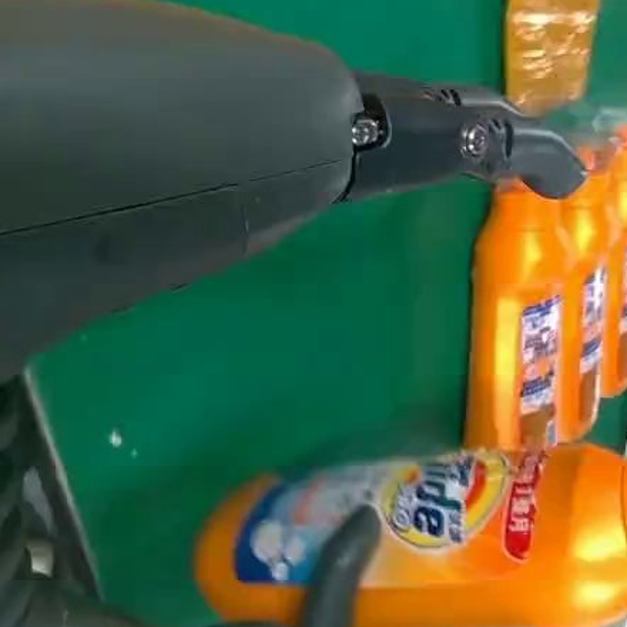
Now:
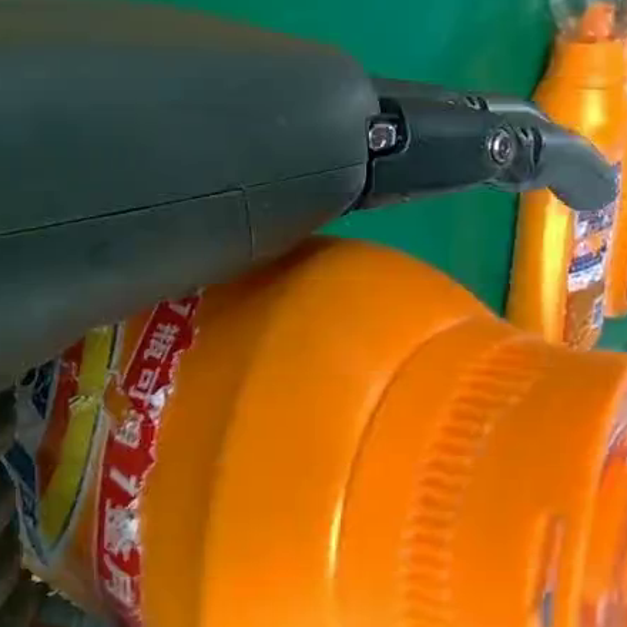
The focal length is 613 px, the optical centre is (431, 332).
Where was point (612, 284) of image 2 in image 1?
[562, 407]
